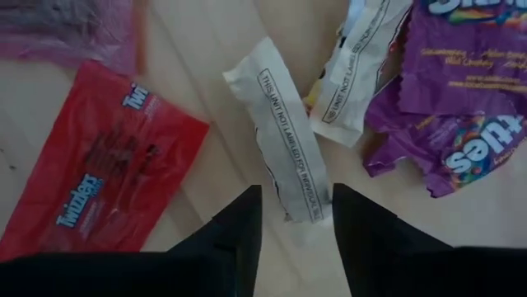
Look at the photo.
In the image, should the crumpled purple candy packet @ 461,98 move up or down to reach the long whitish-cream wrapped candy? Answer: Down.
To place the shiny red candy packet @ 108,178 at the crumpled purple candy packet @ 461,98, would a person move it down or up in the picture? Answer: Up.
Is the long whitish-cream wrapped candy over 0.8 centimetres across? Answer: Yes.
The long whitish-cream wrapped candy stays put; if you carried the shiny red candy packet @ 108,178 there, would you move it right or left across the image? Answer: Right.
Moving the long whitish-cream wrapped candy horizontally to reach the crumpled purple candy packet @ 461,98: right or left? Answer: Right.
